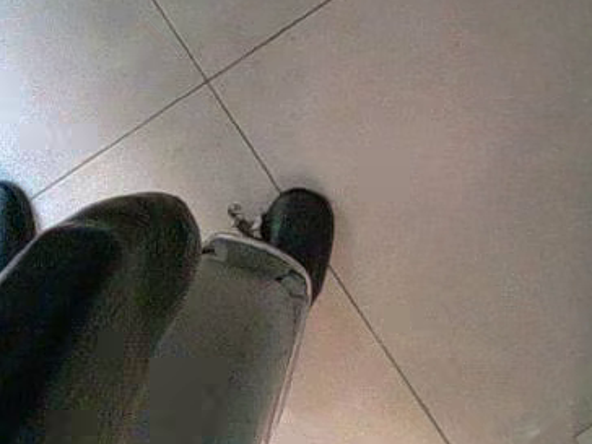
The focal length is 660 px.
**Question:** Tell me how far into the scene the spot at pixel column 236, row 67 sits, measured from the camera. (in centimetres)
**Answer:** 60.7 cm

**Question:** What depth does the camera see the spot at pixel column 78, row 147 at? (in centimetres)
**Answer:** 62.8 cm

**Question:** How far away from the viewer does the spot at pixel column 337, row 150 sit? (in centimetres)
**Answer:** 60.8 cm

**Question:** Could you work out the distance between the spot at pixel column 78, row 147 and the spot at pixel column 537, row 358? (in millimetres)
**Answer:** 473 mm

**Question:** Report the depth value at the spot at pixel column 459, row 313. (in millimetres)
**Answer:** 621 mm

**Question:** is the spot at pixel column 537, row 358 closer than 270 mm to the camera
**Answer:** Nope

